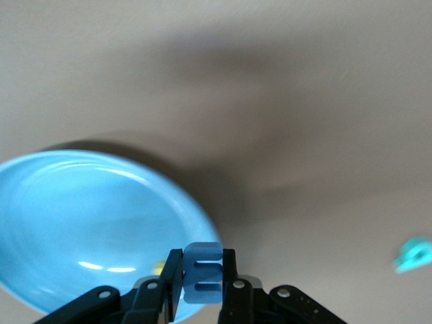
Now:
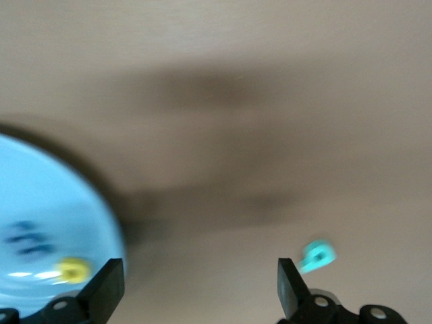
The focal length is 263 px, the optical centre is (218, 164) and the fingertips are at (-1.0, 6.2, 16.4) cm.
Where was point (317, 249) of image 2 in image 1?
[417, 247]
